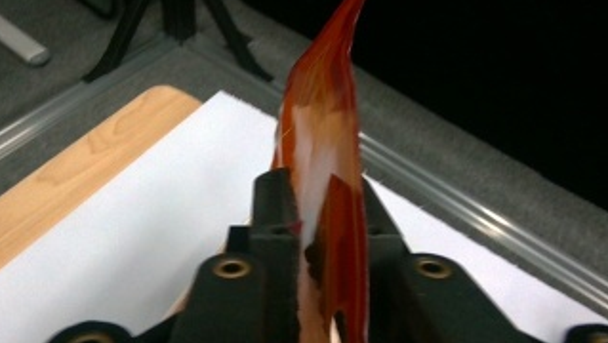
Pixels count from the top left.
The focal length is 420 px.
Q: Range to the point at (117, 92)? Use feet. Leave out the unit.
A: 4.1
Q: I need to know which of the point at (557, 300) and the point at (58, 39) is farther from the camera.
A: point at (58, 39)
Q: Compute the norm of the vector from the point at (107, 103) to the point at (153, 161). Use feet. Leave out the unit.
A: 3.2
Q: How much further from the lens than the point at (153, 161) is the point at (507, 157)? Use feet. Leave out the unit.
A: 3.3
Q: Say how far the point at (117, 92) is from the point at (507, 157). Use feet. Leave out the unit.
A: 4.1
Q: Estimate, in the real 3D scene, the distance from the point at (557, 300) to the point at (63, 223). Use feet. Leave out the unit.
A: 1.3
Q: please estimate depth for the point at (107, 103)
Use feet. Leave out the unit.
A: 4.0
